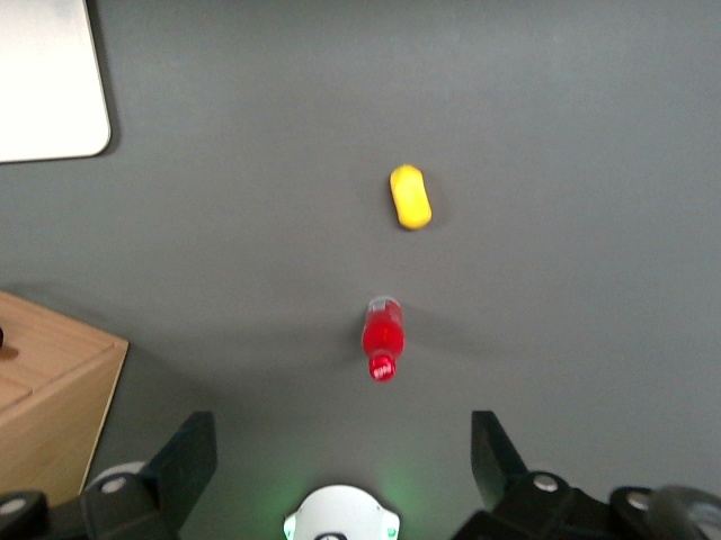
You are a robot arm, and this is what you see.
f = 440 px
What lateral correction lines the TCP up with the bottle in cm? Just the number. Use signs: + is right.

2.9

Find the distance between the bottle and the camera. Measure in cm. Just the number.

49.2

